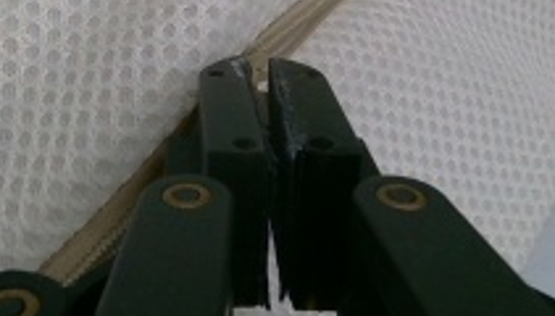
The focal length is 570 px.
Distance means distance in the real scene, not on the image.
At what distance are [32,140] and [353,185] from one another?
0.056m

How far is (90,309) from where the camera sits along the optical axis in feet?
0.216

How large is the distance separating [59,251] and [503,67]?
0.128m

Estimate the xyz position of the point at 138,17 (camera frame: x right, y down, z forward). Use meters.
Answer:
(-0.027, -0.028, 0.108)

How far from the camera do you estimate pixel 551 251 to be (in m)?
0.210

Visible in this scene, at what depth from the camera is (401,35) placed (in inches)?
5.60

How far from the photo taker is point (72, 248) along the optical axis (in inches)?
3.97

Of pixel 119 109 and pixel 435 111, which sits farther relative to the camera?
pixel 435 111

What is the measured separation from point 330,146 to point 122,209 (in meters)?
0.045

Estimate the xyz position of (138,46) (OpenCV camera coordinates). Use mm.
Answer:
(-27, -21, 106)

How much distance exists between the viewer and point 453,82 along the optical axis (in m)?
0.150

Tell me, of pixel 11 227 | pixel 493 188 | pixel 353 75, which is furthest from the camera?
pixel 493 188

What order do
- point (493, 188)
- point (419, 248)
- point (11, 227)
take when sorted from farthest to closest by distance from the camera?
point (493, 188), point (11, 227), point (419, 248)

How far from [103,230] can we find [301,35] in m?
0.064

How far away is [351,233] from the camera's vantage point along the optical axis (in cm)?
7.3

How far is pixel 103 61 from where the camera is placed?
0.104 meters

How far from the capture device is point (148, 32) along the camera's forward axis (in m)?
0.107

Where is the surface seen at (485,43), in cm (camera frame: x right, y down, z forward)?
(5.6, -3.2, 16.3)

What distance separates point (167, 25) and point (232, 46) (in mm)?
16

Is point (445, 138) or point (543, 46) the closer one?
point (445, 138)

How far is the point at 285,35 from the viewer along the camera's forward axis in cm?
13.1
